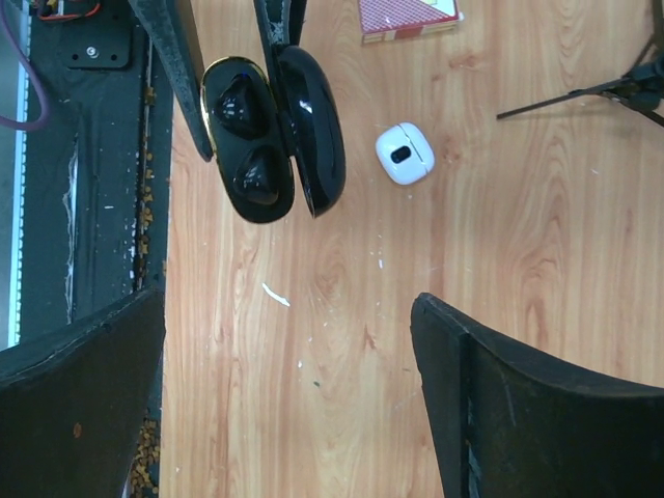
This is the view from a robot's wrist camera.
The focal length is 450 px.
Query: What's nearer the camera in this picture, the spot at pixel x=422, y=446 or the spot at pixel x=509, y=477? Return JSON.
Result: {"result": "spot at pixel x=509, y=477"}
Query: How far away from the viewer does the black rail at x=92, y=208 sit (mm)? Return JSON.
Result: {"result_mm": 434}
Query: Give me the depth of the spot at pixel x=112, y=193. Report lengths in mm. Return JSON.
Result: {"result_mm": 434}
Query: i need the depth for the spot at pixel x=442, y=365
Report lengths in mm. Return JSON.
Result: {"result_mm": 116}
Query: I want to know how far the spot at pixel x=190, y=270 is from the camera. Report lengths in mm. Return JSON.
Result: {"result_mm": 435}
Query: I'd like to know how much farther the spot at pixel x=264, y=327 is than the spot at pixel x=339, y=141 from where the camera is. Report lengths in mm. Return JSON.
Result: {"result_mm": 307}
